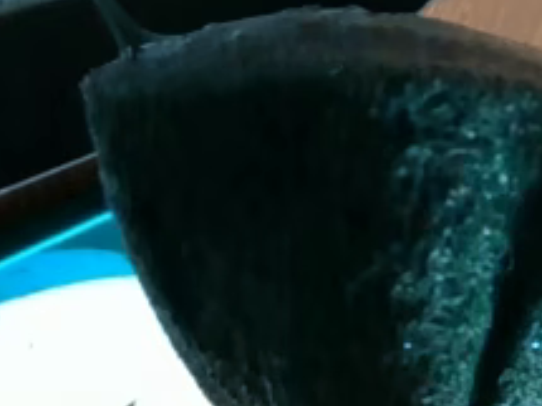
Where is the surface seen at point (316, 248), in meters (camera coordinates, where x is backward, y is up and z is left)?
(-0.070, -0.004, -0.004)

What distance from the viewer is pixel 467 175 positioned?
6.9 centimetres

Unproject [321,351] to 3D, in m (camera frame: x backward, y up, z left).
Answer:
(-0.069, -0.013, -0.004)

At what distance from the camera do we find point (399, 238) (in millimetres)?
67

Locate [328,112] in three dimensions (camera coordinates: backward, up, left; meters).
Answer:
(-0.069, 0.008, -0.005)

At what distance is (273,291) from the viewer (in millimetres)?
72

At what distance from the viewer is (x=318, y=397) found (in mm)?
69

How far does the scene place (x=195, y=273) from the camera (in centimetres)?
7.8

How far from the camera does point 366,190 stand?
0.223 feet

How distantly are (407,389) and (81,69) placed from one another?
12.4 cm

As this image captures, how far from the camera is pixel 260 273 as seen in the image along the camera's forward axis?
73 mm

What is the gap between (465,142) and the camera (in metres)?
0.069

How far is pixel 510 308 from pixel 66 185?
0.194 m

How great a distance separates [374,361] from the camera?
0.222ft
